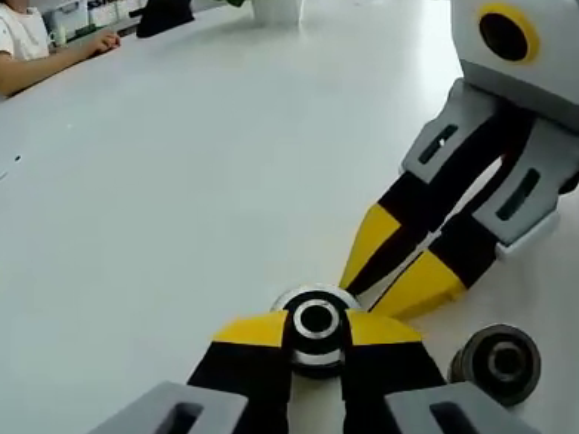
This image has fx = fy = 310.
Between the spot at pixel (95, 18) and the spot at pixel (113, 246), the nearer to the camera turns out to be the spot at pixel (113, 246).
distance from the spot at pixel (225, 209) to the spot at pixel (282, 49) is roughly 0.398 meters
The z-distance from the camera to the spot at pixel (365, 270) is 0.140 meters.
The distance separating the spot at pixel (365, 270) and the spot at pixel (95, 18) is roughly 2.461 meters.
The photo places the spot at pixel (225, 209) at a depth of 0.211 meters.
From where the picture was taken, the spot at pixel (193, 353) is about 0.140 meters away.
